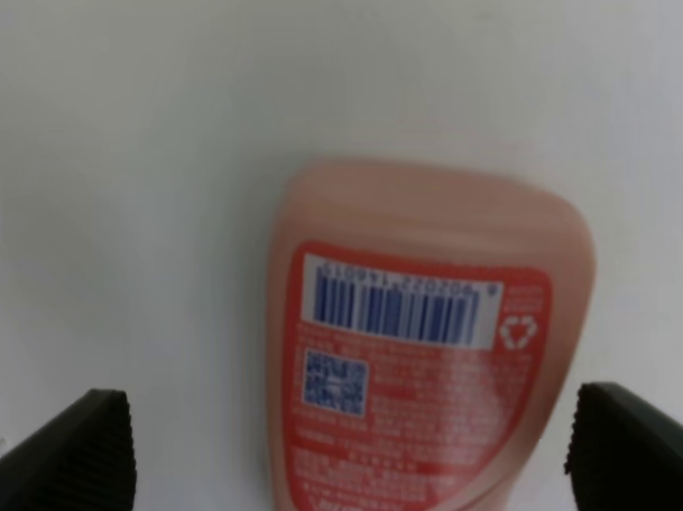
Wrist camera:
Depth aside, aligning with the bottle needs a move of 14 mm to the right and 23 mm up.
